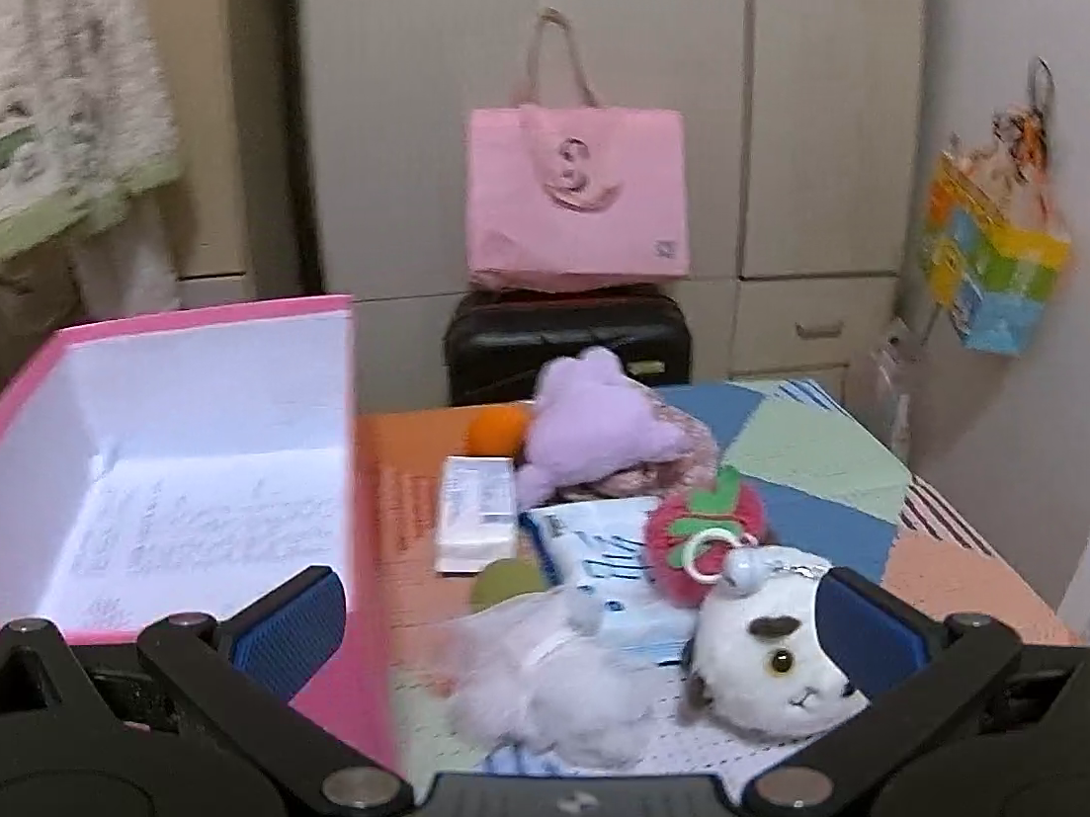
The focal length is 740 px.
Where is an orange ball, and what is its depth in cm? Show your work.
Pixel: (496, 432)
Endpoints: (466, 428), (528, 431)
Apparent size = √((528 − 466)² + (431 − 428)²) = 62 px
Real size ≈ 3.9 cm
Distance from the camera = focal length × real size ÷ apparent size = 740 × 3.9 ÷ 62 = 46.5 cm
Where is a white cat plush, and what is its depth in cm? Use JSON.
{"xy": [773, 662], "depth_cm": 25.7}
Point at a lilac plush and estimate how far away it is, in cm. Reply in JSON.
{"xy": [595, 425], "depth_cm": 41.8}
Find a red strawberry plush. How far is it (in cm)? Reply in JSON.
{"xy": [709, 533], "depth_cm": 31.0}
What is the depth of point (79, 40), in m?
0.805
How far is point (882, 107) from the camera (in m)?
1.135
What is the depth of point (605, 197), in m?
1.020
